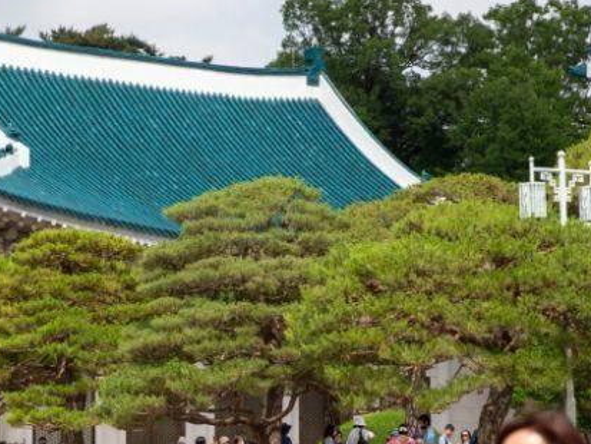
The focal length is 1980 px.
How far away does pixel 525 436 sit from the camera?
6.43 metres

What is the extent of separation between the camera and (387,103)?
78.5 metres

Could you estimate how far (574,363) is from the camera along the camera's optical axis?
29247mm

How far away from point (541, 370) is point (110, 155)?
2402 cm

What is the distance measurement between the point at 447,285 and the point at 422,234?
1.90 metres

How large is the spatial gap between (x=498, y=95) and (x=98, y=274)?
1456 inches

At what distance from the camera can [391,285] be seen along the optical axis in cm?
2899

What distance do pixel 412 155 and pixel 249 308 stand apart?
1835 inches

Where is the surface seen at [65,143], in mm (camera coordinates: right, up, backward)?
(-5889, 2000, -50425)

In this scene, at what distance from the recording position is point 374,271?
29.2 m

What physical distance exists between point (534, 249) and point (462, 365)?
2.43m

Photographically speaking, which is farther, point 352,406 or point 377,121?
point 377,121

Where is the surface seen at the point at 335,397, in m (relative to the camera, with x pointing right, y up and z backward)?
(0.65, -2.83, -31.87)

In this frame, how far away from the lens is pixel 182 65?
55897mm

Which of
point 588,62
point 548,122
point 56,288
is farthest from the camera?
point 548,122

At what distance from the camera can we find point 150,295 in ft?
117

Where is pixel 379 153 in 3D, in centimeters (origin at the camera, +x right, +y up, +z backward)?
(236, 191, -5595)

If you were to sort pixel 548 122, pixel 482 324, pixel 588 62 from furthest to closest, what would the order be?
1. pixel 548 122
2. pixel 588 62
3. pixel 482 324

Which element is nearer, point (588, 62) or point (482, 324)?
point (482, 324)

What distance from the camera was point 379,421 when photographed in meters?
46.3

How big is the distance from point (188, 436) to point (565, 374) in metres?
21.4

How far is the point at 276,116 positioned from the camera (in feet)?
185

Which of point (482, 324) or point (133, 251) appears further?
point (133, 251)
